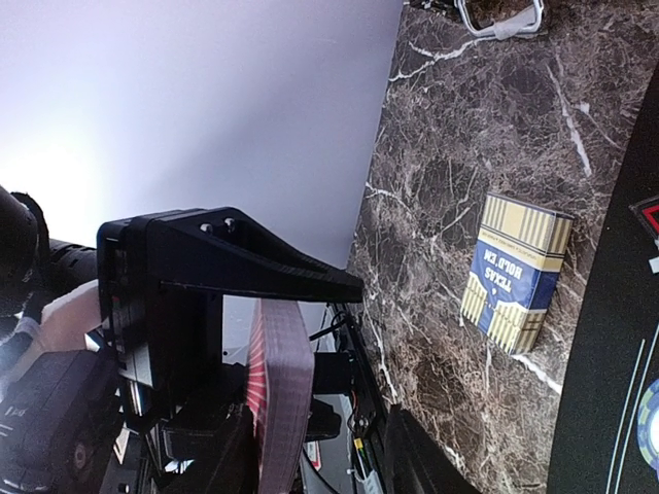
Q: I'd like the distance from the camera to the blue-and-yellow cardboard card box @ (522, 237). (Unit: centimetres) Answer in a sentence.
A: The blue-and-yellow cardboard card box appears at a camera distance of 18.7 cm.
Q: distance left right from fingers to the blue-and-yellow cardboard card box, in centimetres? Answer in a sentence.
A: Laterally, the blue-and-yellow cardboard card box lies away from the gripper tips by 12.0 cm to the right.
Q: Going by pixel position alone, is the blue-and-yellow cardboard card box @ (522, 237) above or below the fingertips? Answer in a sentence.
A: In the frame, the blue-and-yellow cardboard card box @ (522, 237) is above the fingertips.
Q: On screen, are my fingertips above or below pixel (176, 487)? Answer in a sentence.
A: In the photo, the fingertips are above pixel (176, 487).
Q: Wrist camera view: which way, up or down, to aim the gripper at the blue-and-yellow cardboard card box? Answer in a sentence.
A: Seen from the hand camera, aiming at the blue-and-yellow cardboard card box calls for a shift up.
